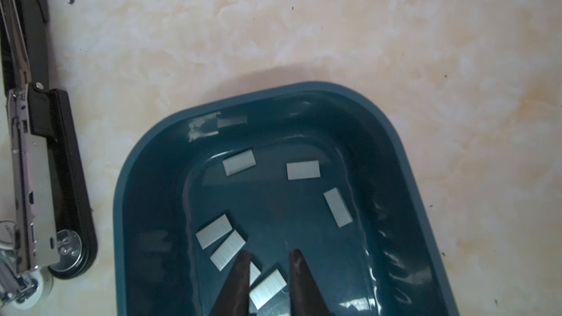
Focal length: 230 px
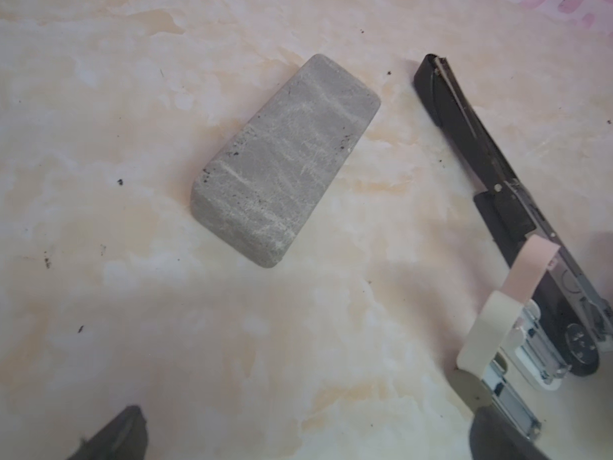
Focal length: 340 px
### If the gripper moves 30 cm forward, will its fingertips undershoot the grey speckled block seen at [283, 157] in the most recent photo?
Nope

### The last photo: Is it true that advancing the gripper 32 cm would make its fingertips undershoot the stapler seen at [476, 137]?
Nope

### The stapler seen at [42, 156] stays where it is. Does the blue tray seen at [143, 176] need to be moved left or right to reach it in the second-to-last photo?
left

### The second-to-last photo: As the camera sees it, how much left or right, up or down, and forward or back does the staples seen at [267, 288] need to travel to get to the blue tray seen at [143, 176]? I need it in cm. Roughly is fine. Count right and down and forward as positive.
(-8, -8, -3)

